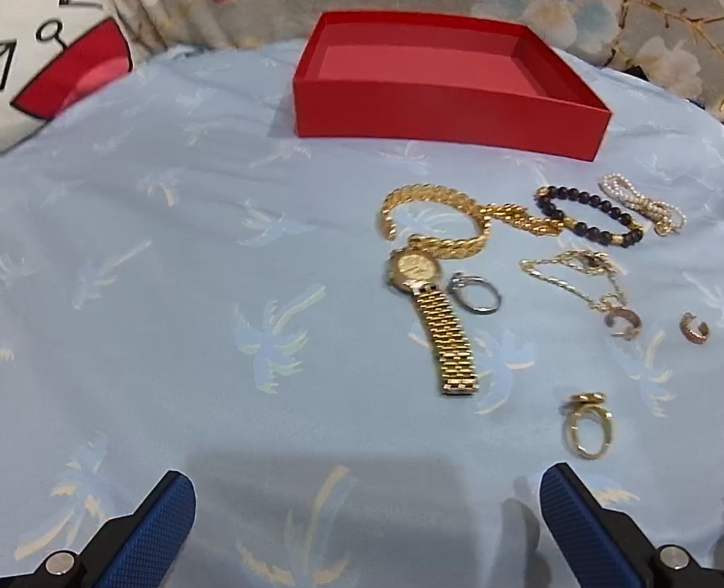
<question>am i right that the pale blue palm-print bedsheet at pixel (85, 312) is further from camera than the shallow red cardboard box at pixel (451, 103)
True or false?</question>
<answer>False.</answer>
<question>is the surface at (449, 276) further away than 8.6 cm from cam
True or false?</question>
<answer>True.</answer>
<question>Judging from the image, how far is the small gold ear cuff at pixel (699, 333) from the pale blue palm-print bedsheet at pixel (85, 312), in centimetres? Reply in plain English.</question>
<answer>The straight-line distance between the small gold ear cuff at pixel (699, 333) and the pale blue palm-print bedsheet at pixel (85, 312) is 30.8 cm.</answer>
